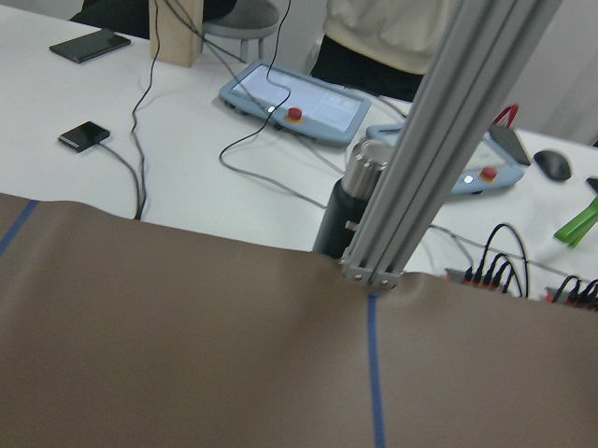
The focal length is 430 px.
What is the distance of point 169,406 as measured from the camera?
375mm

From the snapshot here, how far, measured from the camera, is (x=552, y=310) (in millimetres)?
557

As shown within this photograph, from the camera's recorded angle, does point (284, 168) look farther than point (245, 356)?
Yes

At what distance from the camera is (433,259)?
0.727m

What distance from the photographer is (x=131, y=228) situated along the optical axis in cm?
50.0

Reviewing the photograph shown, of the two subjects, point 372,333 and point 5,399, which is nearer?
point 5,399

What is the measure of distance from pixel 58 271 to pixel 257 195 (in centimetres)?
36.4

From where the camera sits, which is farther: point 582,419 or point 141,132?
point 141,132

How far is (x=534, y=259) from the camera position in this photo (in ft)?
2.574

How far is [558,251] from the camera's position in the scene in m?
0.814

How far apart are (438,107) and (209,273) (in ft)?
0.948

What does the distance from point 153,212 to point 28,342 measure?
307 mm

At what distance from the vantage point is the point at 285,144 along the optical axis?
87.3 centimetres

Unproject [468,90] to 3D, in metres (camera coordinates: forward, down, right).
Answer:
(0.343, -0.108, 0.134)

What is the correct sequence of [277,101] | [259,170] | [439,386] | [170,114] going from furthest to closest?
[277,101], [170,114], [259,170], [439,386]

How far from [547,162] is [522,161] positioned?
5.7 cm

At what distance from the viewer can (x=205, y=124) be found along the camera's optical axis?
33.86 inches

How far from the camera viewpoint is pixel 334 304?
487 mm

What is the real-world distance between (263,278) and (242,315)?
0.054 metres

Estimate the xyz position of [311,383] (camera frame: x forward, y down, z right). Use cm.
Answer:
(41.8, 15.2, 1.2)

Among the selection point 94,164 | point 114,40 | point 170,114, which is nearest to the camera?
point 94,164

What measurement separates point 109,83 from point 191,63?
0.204 meters

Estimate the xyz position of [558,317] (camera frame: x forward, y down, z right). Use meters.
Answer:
(0.550, 0.117, 0.330)
